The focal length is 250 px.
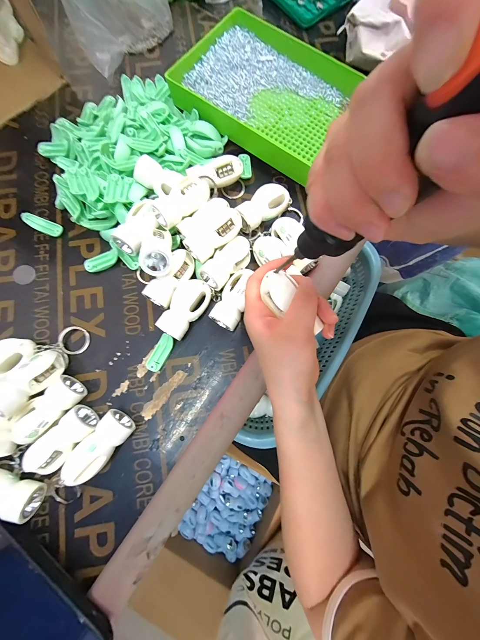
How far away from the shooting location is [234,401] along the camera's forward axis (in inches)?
9.62

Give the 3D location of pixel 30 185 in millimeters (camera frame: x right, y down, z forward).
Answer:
(-260, -167, 307)

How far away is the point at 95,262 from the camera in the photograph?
0.28 metres

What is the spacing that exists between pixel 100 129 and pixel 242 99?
0.18 metres

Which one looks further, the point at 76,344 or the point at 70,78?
the point at 70,78

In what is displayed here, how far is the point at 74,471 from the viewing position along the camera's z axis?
213 mm

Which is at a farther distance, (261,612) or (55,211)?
(261,612)

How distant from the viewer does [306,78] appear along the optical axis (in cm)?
32.0

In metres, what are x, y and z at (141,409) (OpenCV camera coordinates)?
(-0.102, 0.092, 0.254)

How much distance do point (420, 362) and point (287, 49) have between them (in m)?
0.43

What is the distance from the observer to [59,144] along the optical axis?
11.81 inches

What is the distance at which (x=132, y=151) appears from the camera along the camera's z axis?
0.966 ft

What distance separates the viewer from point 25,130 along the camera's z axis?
0.32m

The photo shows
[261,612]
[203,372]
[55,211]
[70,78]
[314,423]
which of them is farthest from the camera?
[261,612]

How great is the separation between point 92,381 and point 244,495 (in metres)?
0.73

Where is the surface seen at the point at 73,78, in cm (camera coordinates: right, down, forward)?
(-23.1, -33.6, 34.3)

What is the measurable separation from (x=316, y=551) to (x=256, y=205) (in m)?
0.35

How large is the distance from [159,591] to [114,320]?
812 millimetres

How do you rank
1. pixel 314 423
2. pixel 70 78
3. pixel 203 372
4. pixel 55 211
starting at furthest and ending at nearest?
pixel 70 78
pixel 55 211
pixel 203 372
pixel 314 423

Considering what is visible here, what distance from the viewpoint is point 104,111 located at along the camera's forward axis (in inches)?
12.35

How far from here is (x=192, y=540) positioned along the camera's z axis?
73.4cm

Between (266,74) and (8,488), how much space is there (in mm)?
532

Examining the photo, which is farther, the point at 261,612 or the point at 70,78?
the point at 261,612
